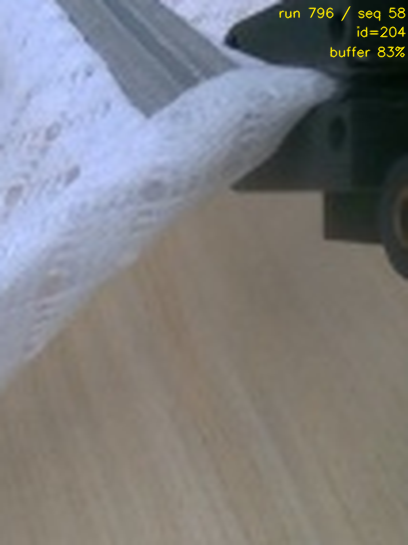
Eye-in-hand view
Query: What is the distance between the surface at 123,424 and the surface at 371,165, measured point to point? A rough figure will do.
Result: The straight-line distance between the surface at 123,424 and the surface at 371,165 is 78 millimetres.
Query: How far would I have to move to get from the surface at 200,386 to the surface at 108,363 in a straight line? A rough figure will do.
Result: Straight-line distance, the surface at 200,386 to the surface at 108,363: 18 millimetres.
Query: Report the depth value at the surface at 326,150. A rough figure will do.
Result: The surface at 326,150 has a depth from the camera of 82 millimetres.
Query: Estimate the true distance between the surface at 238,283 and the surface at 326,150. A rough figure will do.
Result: The surface at 238,283 and the surface at 326,150 sit about 70 millimetres from each other.
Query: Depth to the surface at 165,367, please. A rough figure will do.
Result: From where the picture was taken, the surface at 165,367 is about 145 millimetres away.
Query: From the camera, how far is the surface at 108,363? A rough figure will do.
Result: The camera is separated from the surface at 108,363 by 148 millimetres.
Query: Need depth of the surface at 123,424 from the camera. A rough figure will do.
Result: The estimated depth of the surface at 123,424 from the camera is 140 millimetres.
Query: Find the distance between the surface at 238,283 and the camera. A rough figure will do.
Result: The distance between the camera and the surface at 238,283 comes out to 151 millimetres.
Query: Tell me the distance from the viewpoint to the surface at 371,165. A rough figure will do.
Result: The surface at 371,165 sits 77 millimetres from the camera.
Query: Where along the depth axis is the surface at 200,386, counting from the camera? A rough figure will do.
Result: The estimated depth of the surface at 200,386 from the camera is 141 millimetres.
